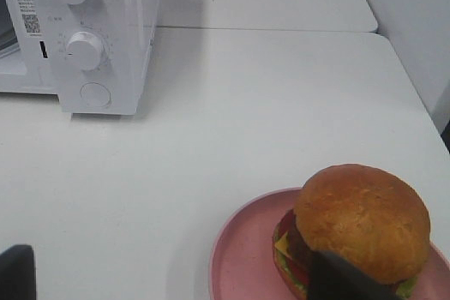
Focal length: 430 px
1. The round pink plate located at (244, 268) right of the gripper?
yes
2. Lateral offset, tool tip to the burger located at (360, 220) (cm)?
About 11.5 cm to the right.
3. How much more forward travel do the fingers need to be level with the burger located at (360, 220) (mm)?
131 mm in the pointing direction.
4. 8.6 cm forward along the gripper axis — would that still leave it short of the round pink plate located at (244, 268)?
yes
